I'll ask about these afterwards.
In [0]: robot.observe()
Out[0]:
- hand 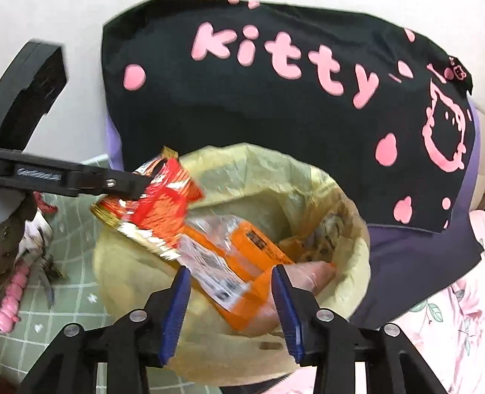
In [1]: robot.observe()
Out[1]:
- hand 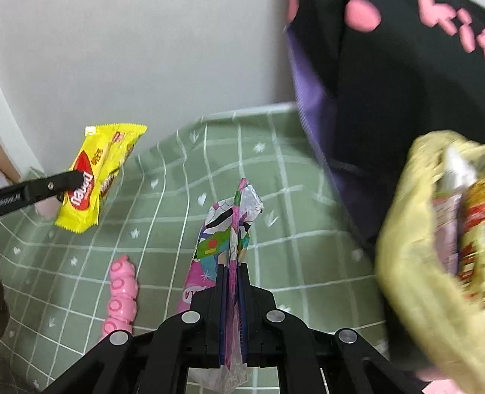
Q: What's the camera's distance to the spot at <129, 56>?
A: 259 mm
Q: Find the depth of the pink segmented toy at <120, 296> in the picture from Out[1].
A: 196 mm
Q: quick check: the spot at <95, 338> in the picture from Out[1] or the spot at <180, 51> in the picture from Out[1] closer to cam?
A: the spot at <95, 338> in the picture from Out[1]
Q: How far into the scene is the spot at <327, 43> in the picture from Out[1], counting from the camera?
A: 186 mm
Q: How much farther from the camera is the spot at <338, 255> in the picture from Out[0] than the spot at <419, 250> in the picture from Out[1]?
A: 60 mm
